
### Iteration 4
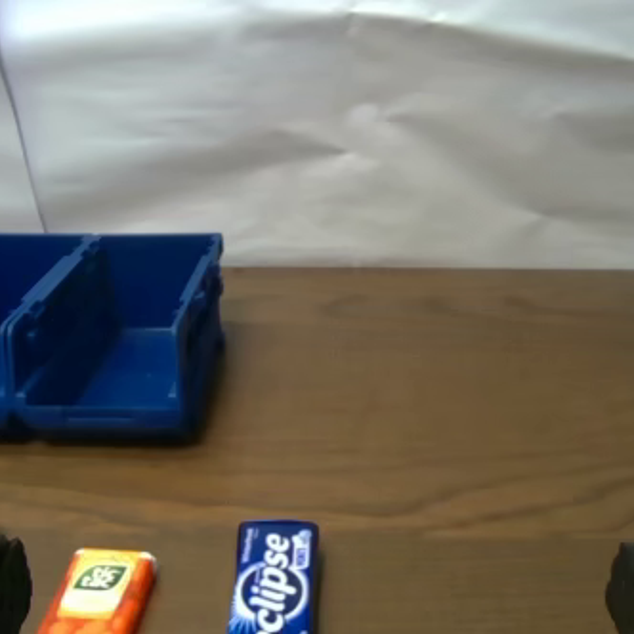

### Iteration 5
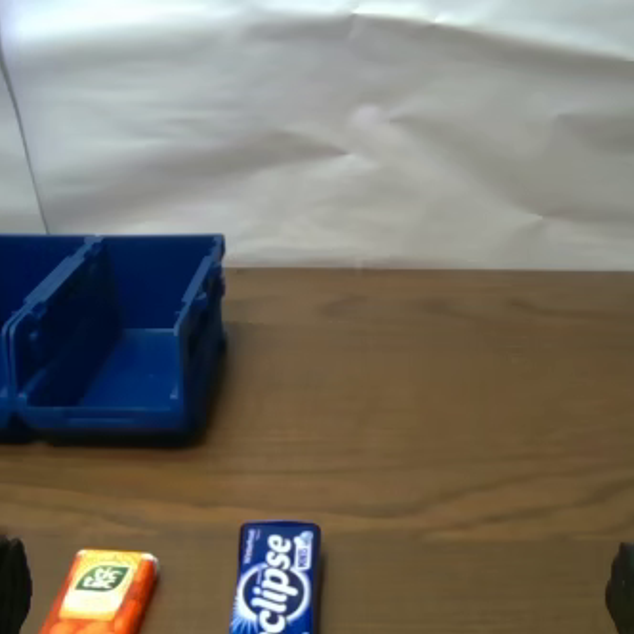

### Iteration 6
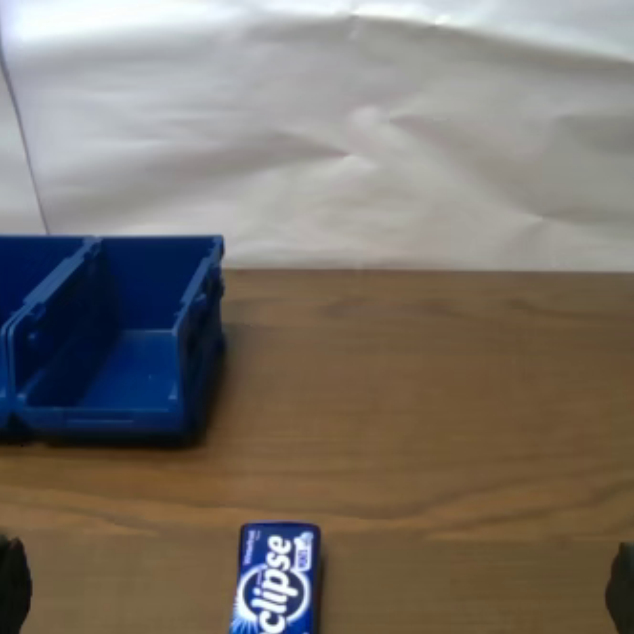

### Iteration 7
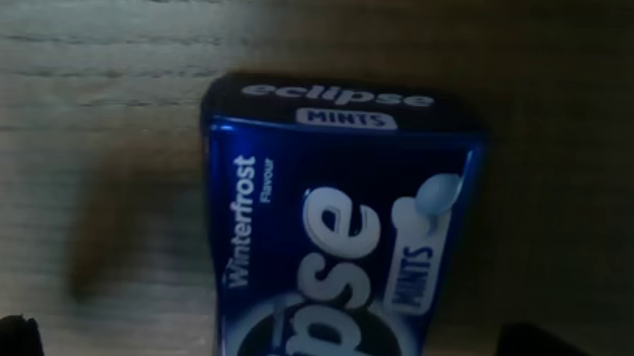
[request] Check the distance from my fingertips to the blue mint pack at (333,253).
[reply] roughly 32 mm
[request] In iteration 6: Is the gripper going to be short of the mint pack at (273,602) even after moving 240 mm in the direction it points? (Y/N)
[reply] N
